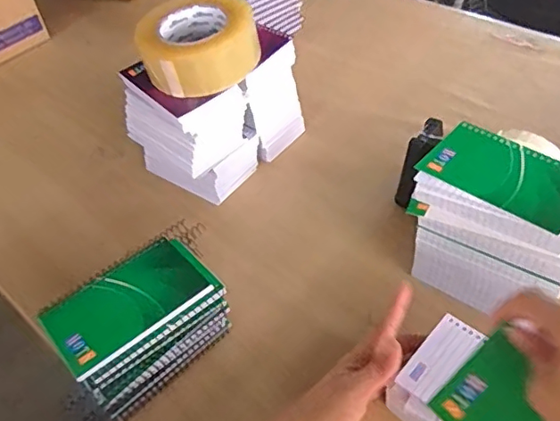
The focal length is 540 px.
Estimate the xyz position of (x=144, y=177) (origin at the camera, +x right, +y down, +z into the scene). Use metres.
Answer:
(-0.181, -0.044, 0.726)

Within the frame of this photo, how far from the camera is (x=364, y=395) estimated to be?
0.398 m

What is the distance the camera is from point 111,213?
71.5 centimetres

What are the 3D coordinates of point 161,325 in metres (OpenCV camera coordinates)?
(-0.101, 0.097, 0.460)

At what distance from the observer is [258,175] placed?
71.9 centimetres

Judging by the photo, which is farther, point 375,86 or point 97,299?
point 375,86

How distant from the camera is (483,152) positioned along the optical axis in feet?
1.579

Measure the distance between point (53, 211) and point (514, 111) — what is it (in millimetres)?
669

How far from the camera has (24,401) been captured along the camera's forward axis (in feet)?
5.114

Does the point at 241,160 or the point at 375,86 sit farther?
the point at 375,86

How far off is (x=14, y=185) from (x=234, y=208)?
36.3cm

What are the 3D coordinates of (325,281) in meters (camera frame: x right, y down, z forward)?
(0.048, 0.076, 0.582)

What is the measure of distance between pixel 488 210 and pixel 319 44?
0.580 meters

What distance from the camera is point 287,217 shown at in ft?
2.154

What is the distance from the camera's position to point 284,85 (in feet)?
2.242

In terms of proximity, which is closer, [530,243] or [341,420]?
[341,420]

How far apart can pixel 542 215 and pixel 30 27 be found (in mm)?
979

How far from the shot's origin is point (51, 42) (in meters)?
1.075

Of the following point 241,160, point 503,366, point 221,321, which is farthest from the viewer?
point 241,160

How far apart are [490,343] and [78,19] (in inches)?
42.80

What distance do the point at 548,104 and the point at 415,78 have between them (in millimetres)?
201

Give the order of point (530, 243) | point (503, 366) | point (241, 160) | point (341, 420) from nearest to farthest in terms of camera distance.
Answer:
1. point (503, 366)
2. point (341, 420)
3. point (530, 243)
4. point (241, 160)

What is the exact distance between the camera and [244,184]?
707 mm
